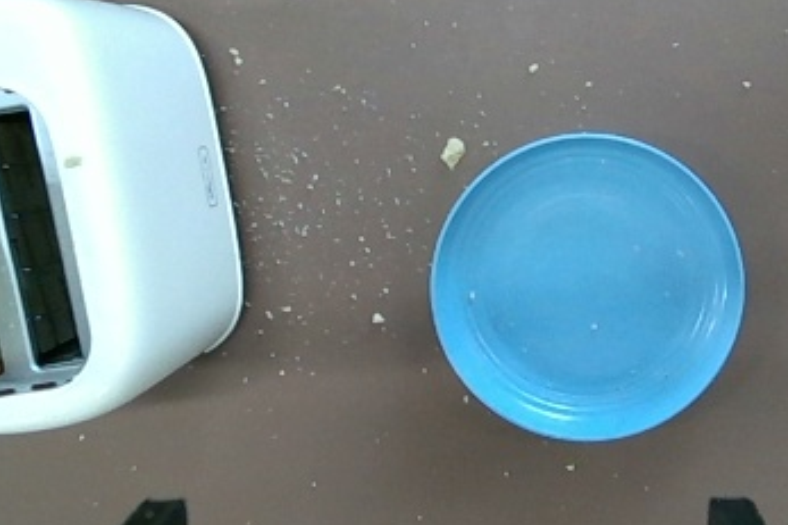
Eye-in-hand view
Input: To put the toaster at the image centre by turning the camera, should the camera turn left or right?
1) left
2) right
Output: 1)
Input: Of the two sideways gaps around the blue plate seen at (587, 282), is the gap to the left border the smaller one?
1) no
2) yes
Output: 1)
